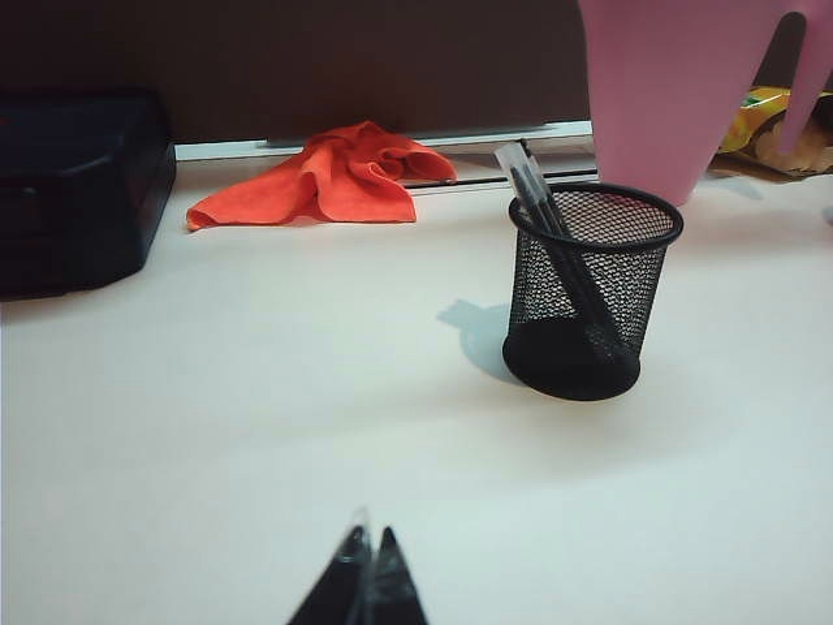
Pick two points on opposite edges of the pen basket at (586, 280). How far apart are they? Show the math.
True span ≈ 12.3 cm
Edge pixels: (587, 398), (597, 183)
Apparent span = √((597 − 587)² + (398 − 183)²) = 215 px
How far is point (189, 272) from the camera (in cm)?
46.2
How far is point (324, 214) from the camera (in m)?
0.54
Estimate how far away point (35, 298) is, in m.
0.43
